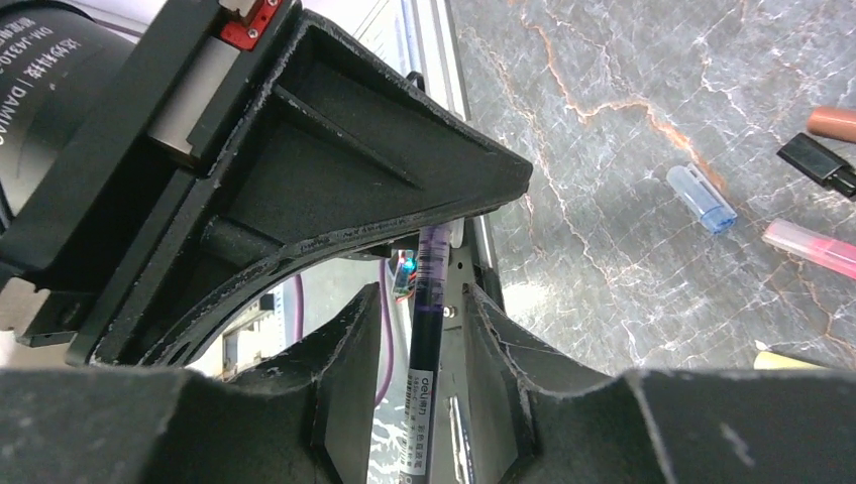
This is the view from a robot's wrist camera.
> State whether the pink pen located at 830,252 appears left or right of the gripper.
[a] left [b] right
b
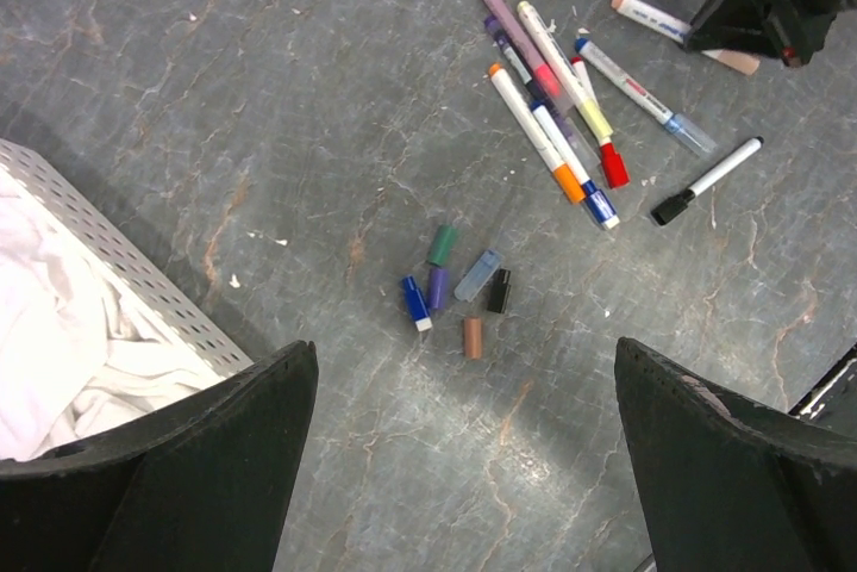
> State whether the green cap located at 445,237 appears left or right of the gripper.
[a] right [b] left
b
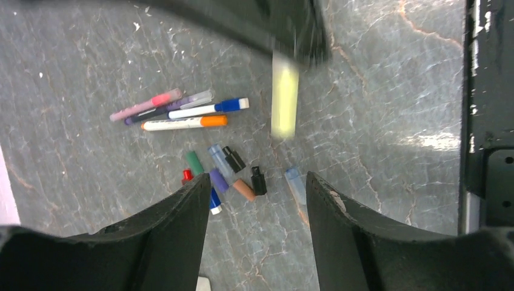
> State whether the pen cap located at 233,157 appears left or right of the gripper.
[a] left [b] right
a
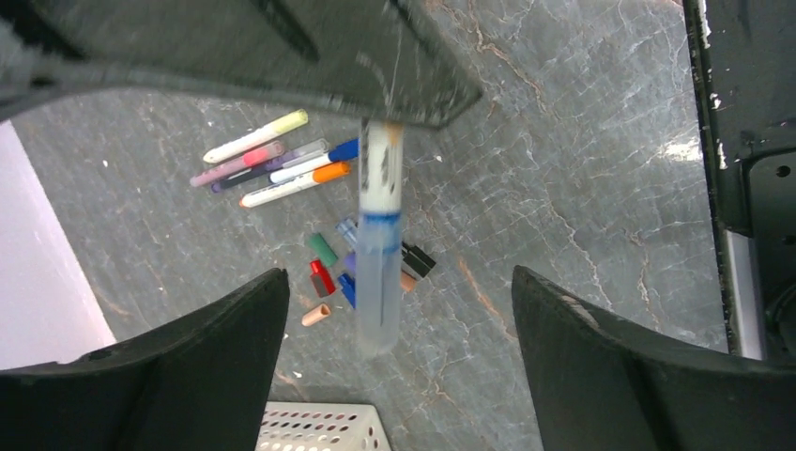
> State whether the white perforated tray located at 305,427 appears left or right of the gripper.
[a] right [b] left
b
